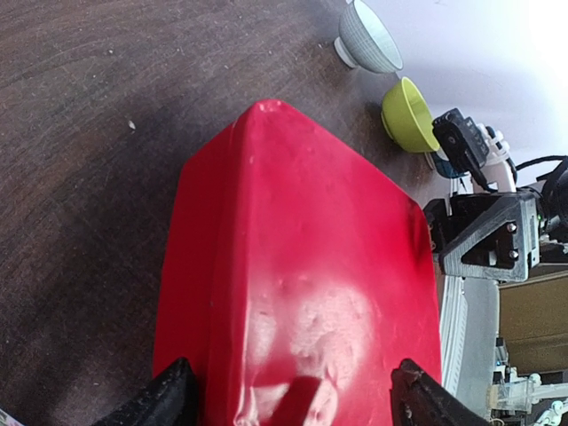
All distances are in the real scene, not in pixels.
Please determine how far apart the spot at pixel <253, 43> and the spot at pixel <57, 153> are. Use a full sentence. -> In the real scene, the spot at pixel <253, 43> and the spot at pixel <57, 153> are separated by 0.188 m, point to point.
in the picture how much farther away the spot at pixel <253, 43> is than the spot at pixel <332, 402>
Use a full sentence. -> Seen from the camera, the spot at pixel <253, 43> lies further off than the spot at pixel <332, 402> by about 0.133 m.
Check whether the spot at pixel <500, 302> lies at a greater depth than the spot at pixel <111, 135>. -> yes
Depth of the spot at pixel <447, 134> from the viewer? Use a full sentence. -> The distance between the lens and the spot at pixel <447, 134> is 0.222 m.
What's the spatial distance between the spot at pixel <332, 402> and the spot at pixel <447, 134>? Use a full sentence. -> The real-world distance between the spot at pixel <332, 402> and the spot at pixel <447, 134> is approximately 0.222 m.
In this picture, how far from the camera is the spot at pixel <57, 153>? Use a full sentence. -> The z-distance from the camera to the spot at pixel <57, 153> is 0.110 m.
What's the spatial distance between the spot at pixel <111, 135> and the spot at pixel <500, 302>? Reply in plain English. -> Straight-line distance, the spot at pixel <111, 135> to the spot at pixel <500, 302>: 3.243 m.
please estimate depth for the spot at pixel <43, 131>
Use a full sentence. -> Judging by eye, the spot at pixel <43, 131> is 0.105 m from the camera.
